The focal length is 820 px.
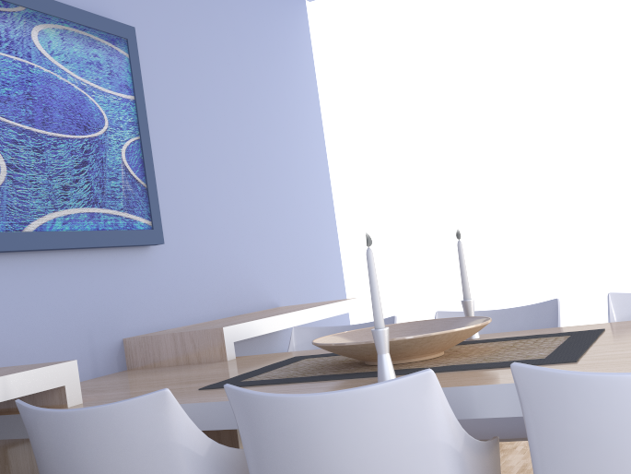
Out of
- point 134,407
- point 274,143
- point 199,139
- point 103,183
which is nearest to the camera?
point 134,407

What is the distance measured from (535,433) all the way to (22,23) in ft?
7.40

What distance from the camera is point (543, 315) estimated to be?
9.23ft

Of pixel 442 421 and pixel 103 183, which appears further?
pixel 103 183

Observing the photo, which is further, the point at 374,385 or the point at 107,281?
the point at 107,281

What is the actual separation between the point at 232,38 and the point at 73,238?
1792 mm

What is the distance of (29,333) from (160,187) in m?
1.00

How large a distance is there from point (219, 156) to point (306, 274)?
0.99 m

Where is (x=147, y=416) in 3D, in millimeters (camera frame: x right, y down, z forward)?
(-350, 374, 1684)

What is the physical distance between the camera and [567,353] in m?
1.90

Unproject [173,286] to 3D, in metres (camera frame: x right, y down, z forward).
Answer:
(-0.61, 0.21, 3.48)

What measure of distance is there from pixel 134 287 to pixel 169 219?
16.0 inches

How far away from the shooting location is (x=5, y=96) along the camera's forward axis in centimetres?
269

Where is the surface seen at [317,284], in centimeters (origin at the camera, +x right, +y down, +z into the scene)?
(1, 28, 475)

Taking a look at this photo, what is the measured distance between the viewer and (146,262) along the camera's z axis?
3.34 metres

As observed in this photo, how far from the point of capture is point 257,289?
162 inches

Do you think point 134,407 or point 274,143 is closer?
point 134,407

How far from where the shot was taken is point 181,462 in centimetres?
170

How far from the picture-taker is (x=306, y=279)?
4630 mm

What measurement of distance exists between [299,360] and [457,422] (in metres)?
1.12

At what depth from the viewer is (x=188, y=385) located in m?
2.32

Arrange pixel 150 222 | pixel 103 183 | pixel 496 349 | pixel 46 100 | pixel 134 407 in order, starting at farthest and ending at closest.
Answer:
pixel 150 222, pixel 103 183, pixel 46 100, pixel 496 349, pixel 134 407

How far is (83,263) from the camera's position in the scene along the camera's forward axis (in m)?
3.00
